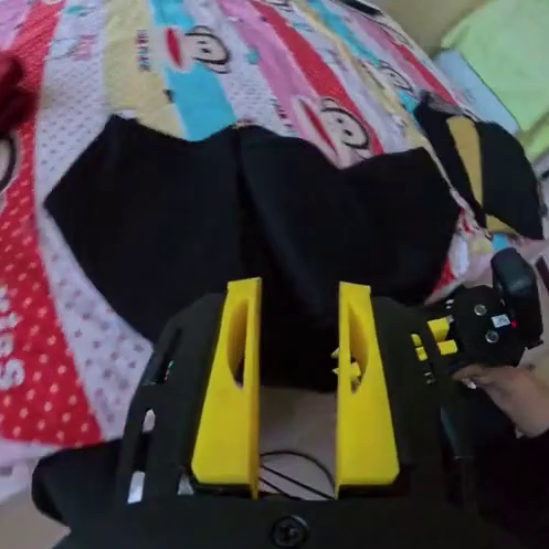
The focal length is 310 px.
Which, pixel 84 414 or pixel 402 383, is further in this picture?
pixel 84 414

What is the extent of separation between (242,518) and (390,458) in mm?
35

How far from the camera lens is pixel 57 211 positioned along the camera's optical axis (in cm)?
27.1

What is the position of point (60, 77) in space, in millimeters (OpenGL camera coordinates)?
(-313, 282, -338)

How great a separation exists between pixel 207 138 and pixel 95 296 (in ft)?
0.73

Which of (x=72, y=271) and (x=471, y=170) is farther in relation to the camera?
(x=471, y=170)

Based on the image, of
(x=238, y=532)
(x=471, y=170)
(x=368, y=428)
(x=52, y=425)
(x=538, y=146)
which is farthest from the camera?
(x=538, y=146)

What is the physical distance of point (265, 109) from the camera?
461mm

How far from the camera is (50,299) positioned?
0.774ft

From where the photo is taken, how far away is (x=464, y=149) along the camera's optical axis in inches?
21.72

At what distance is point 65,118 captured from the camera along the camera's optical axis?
1.044 ft

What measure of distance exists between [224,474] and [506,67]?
6.512 feet

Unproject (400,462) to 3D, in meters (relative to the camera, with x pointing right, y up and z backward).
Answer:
(0.028, -0.042, -0.059)

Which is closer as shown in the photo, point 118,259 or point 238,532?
point 238,532

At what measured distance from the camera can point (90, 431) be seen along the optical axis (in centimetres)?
22.0

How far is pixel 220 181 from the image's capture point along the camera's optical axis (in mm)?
322

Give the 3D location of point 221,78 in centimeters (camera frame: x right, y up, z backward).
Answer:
(-9.2, 32.1, -45.6)

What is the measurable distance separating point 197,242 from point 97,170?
147mm

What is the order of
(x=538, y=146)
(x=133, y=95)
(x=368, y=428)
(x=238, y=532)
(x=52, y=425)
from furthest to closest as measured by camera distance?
(x=538, y=146)
(x=133, y=95)
(x=52, y=425)
(x=368, y=428)
(x=238, y=532)

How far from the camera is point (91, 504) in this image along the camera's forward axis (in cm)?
20.3

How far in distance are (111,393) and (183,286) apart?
11.4 centimetres

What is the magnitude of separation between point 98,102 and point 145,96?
65 mm

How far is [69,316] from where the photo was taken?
23.8 cm
